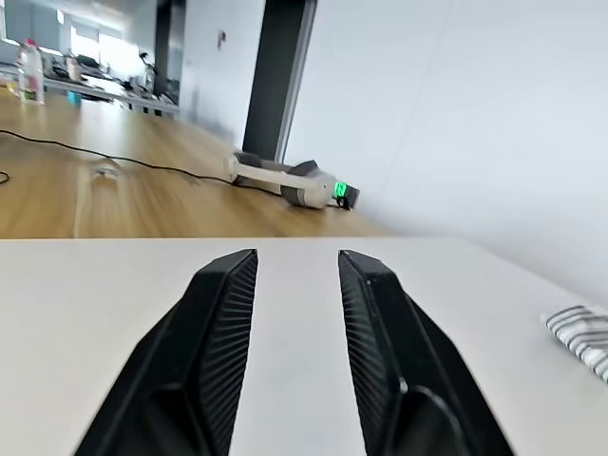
### Which one is closer up, point <139, 170> or point <237, 177>? Reply in plain English.
Looking at point <139, 170> and point <237, 177>, the camera sits closer to point <139, 170>.

### Depth of point <130, 166> minus depth of point <382, 276>? Reply in plain English.
The front-to-back separation from point <382, 276> back to point <130, 166> is 60.7 centimetres.

### Report the depth value at point <304, 177>. Reply in plain English.
Measured from the camera, point <304, 177> is 76.1 centimetres away.

### Is point <243, 180> nearer to the camera than point <97, 159>, or the other way round? Reply in plain English.
Of point <97, 159> and point <243, 180>, nearest the camera position is point <97, 159>.

### What is the direct line distance between point <130, 166> and point <382, 276>? Reply in plain English.
The estimated distance from point <382, 276> to point <130, 166> is 76.9 centimetres.

### distance point <243, 180> and point <139, 170>
Reply in plain English.
In the real scene, point <243, 180> and point <139, 170> are separated by 26.0 centimetres, point to point.

